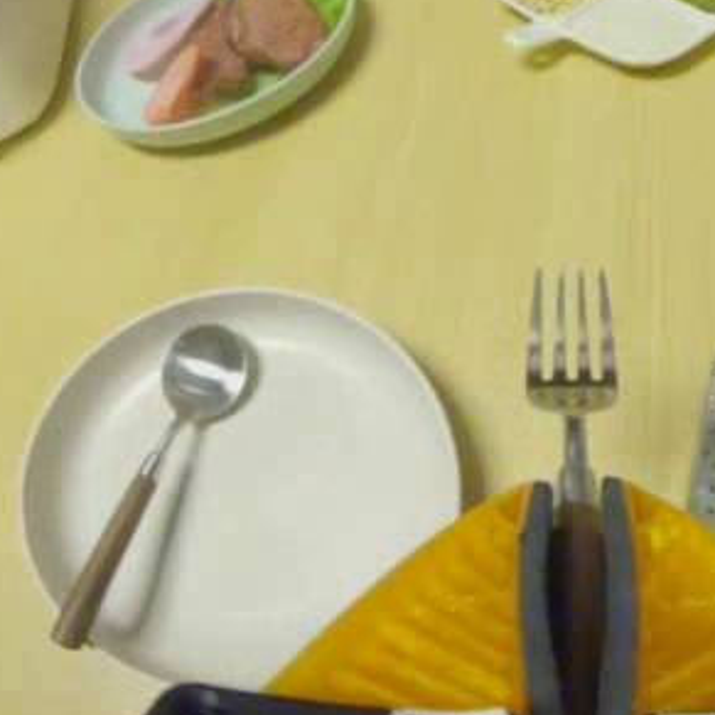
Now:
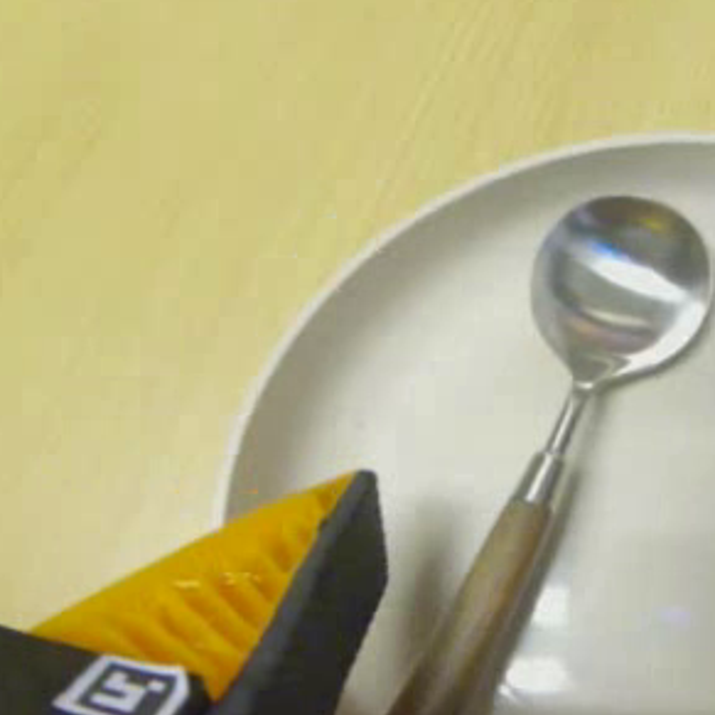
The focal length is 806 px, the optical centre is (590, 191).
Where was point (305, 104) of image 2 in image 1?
[70, 289]
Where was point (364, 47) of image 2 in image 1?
[100, 248]
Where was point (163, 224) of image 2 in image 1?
[4, 369]
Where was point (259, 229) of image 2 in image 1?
[50, 367]
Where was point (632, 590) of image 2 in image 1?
[220, 542]
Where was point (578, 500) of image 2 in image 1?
[193, 495]
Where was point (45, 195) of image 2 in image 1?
out of view
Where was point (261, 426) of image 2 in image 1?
[44, 466]
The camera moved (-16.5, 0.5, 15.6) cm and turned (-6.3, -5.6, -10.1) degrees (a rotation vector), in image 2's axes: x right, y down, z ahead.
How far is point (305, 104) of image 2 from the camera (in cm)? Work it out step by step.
Match in image 1: (70, 289)
Lens distortion: too large to triangulate
Depth: about 27.2 cm
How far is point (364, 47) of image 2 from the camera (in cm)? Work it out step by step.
Match in image 1: (100, 248)
Lens distortion: too large to triangulate
Depth: about 29.0 cm
